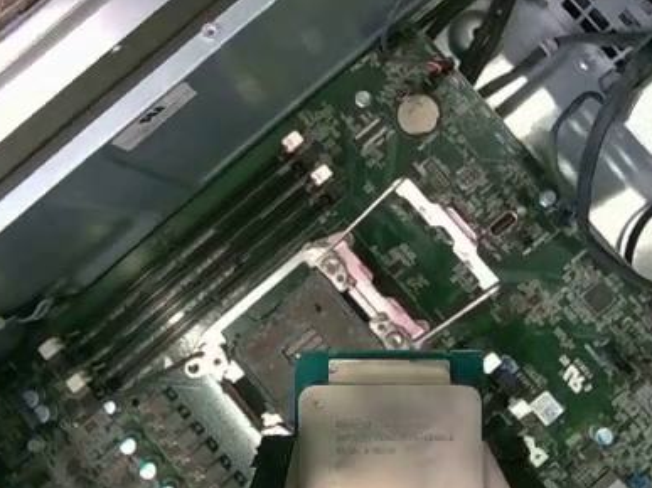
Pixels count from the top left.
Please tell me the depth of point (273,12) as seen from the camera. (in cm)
18.2 cm

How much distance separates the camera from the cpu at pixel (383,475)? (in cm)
15.7 cm

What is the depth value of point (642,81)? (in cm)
23.9 cm

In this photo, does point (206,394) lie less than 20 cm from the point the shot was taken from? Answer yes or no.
no

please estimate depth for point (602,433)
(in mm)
305 mm

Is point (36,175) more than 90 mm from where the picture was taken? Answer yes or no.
yes

